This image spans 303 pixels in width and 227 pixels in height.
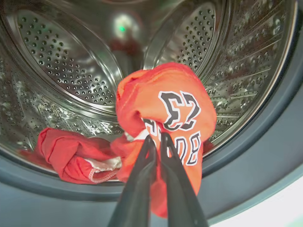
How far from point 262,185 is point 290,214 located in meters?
0.084

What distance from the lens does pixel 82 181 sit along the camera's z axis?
0.198 m

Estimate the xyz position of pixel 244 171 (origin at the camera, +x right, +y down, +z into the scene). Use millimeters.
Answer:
(107, 68, 170)

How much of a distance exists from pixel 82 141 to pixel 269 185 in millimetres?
226

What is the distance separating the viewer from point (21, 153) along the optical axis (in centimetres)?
17.8

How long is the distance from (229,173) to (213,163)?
2.7cm

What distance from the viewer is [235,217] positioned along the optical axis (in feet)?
0.538

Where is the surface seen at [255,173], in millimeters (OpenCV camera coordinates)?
(113, 66, 159)

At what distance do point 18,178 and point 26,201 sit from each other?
1.11 inches

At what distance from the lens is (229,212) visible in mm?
164

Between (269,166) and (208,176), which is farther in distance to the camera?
(208,176)

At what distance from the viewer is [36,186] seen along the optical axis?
172 mm

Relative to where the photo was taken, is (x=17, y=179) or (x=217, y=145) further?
(x=217, y=145)

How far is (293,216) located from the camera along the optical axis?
6.90 inches

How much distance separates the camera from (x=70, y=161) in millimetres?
195

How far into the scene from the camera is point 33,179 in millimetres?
174
